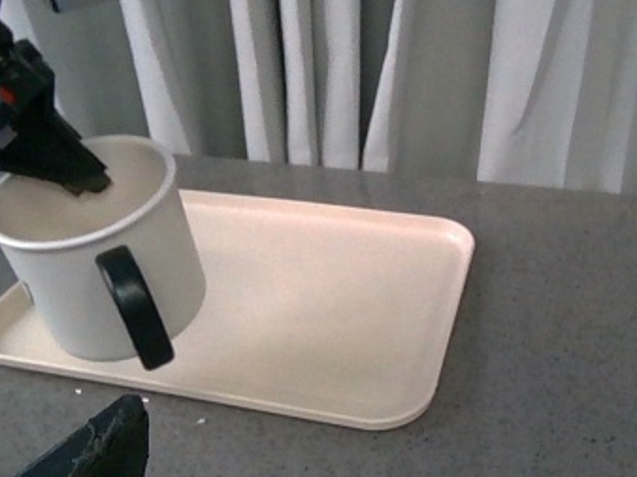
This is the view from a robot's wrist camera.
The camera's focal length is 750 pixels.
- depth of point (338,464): 15.8 inches
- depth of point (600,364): 17.7 inches
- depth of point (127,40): 28.9 inches
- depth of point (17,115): 14.3 inches
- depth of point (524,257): 22.1 inches
